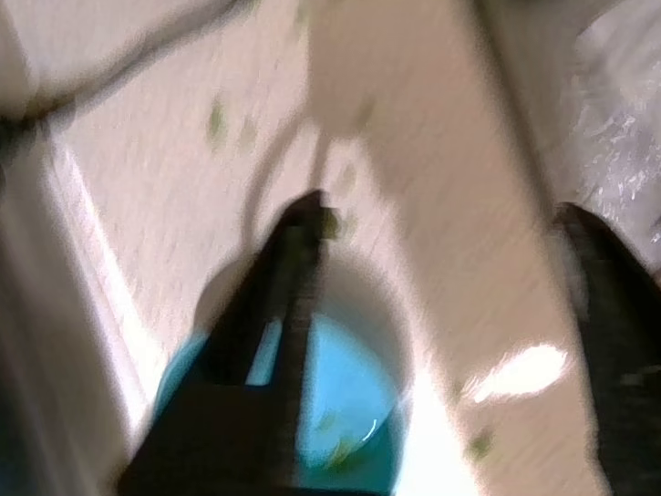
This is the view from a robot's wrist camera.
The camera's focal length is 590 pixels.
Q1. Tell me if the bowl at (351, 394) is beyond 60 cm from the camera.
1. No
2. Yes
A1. 1. No

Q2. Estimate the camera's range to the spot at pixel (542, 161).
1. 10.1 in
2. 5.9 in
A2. 1. 10.1 in

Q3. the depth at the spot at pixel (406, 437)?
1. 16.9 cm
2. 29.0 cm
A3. 2. 29.0 cm

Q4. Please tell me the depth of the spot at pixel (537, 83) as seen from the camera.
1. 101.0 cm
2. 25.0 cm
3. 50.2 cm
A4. 2. 25.0 cm

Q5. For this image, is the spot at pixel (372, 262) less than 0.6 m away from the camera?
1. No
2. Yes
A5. 2. Yes

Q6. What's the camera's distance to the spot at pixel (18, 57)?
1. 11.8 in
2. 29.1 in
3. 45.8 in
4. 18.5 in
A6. 1. 11.8 in

